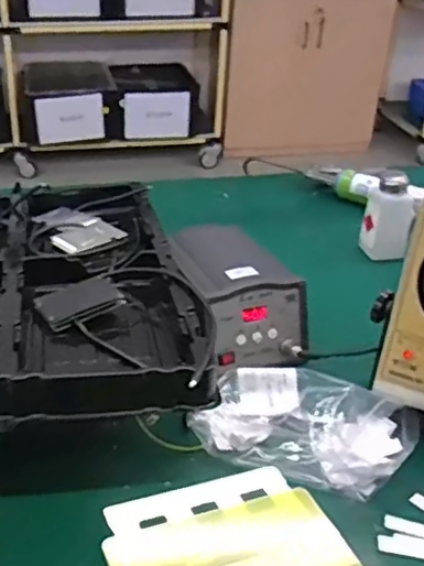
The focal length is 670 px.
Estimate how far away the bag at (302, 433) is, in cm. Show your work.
Endpoints: (190, 412), (391, 475)
Real span ≈ 21.2 cm
Span in pixels = √((391 - 190)² + (475 - 412)²) = 211 px
Depth = focal length · real span / span in pixels = 670 · 21.2 / 211 = 67.3 cm
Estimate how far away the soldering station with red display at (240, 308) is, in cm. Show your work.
Endpoints: (218, 224), (218, 374)
Real span ≈ 18.7 cm
Span in pixels = 374 - 224 = 150 px
Depth = focal length · real span / span in pixels = 670 · 18.7 / 150 = 83.5 cm
